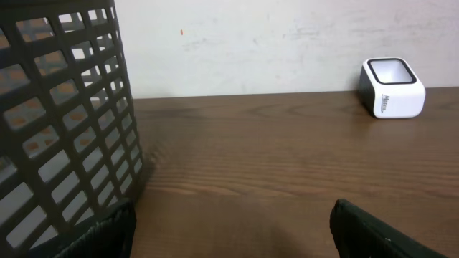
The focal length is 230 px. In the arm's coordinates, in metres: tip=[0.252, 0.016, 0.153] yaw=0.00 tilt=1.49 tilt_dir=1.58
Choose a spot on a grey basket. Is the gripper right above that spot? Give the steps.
Grey basket: pixel (70, 151)
Spot straight below the gripper: below the picture
Gap right in the picture: about -0.132 m
Gap up in the picture: about 0.086 m
Picture right, in the arm's axes = (cos(yaw), sin(yaw)) = (cos(0.00), sin(0.00)) = (1.000, 0.000)
Picture up, in the arm's axes = (-sin(yaw), cos(yaw)) = (0.000, 1.000)
Move = gap right * picture right + gap up * picture up = -0.132 * (1.000, 0.000) + 0.086 * (0.000, 1.000) = (-0.132, 0.086) m
New position = tip + move = (0.252, 0.016) + (-0.132, 0.086) = (0.120, 0.102) m
Distance to move = sqrt((-0.132)^2 + 0.086^2) = 0.158 m
Lined up (within 0.02 m)? 0.158 >= 0.02, so no
